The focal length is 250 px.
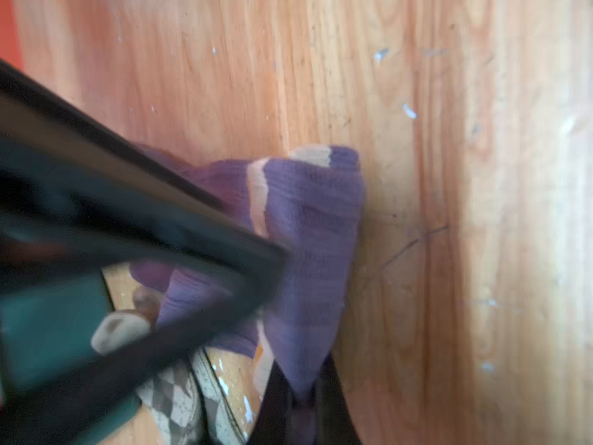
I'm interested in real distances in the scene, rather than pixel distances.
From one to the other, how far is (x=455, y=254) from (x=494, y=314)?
17 millimetres

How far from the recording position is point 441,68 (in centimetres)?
6.6

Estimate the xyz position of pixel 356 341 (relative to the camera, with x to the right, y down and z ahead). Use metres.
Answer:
(0.022, 0.041, 0.093)

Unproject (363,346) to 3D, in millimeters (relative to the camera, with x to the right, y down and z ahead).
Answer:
(25, 42, 92)

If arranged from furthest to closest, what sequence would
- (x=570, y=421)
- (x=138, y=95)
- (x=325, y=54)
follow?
1. (x=138, y=95)
2. (x=325, y=54)
3. (x=570, y=421)

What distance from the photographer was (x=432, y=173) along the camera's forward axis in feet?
0.231

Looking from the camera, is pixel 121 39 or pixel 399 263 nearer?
pixel 399 263

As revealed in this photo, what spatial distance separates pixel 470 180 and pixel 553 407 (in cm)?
5.6

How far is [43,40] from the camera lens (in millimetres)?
320

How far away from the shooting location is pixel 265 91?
0.104 m

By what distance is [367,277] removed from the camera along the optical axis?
0.087 meters

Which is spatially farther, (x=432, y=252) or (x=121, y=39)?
(x=121, y=39)

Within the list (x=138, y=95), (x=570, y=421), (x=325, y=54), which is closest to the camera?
(x=570, y=421)

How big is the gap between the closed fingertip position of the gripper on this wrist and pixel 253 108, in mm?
98

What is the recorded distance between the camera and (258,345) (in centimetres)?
11.0

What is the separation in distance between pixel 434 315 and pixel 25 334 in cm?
32.0

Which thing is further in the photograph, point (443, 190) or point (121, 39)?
point (121, 39)

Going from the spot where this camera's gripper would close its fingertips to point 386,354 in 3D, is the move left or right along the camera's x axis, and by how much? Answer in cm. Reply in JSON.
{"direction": "right", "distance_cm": 3.1}

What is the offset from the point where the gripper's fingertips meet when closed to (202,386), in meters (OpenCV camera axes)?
(-0.058, 0.047, 0.063)

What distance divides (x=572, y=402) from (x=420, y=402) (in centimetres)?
3.6

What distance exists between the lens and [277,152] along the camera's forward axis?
104 mm

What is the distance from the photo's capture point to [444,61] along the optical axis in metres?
0.065

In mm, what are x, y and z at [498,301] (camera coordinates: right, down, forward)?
(53, 19, 65)

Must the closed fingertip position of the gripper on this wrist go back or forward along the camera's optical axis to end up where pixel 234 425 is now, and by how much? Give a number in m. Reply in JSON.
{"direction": "back", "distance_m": 0.031}

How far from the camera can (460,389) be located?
0.243 feet
